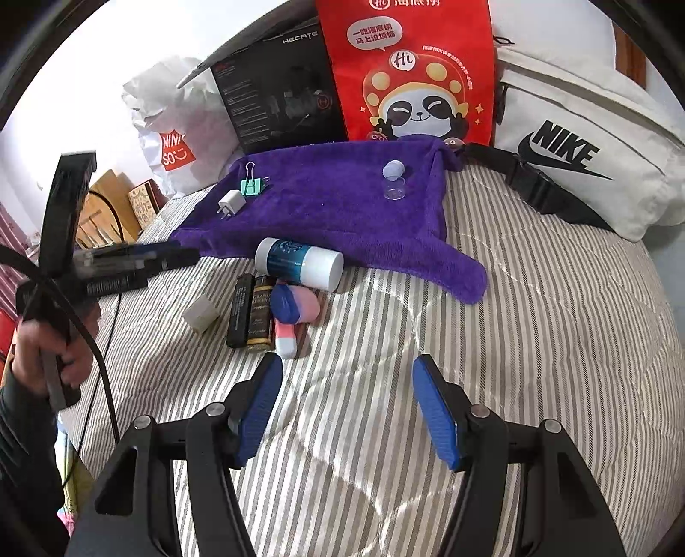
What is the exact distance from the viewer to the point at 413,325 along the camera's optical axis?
0.657 feet

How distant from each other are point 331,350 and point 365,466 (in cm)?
9.3

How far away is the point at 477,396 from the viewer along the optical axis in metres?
0.157

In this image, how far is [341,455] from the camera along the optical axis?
0.152 metres

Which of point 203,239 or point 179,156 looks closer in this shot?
point 203,239

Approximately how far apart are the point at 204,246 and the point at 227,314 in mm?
107

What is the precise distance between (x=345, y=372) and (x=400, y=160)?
0.288 m

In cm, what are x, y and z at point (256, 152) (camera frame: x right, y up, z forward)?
(-17.5, 26.5, 43.2)

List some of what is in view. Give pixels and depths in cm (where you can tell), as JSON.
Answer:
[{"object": "beige block", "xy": [201, 315], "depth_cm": 22.5}, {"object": "striped quilt", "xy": [534, 342], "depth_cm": 16.7}, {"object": "purple towel", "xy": [342, 205], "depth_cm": 30.2}, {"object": "clear cup", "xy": [394, 188]}]

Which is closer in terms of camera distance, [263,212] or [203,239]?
[203,239]

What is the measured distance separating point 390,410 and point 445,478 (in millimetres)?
63

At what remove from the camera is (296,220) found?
303mm

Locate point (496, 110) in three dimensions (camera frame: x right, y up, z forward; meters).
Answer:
(0.215, 0.261, 0.268)

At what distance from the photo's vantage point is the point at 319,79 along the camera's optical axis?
0.303m

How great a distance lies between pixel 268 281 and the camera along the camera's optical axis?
0.809 feet

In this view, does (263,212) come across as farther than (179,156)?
No

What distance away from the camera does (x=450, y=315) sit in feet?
0.652

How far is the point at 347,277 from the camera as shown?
0.243 m
